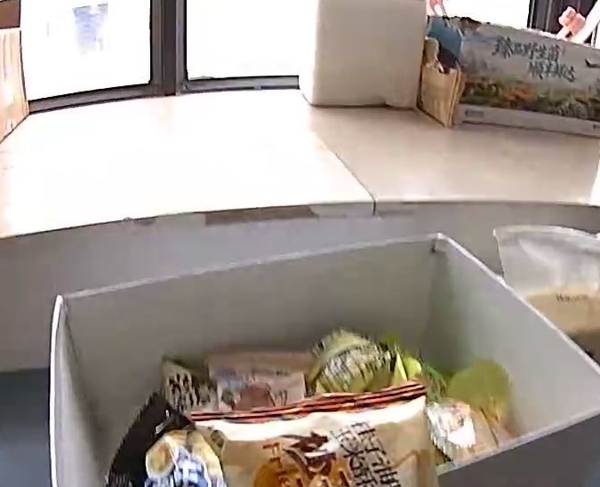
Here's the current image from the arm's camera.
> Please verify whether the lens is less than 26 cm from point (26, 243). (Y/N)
N.
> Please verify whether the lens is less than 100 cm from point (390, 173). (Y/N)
Y.
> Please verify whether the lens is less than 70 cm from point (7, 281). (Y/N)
Y.
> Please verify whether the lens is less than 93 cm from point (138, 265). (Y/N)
Y.
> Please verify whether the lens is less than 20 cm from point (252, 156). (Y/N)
N.
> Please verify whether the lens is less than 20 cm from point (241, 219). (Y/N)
N.
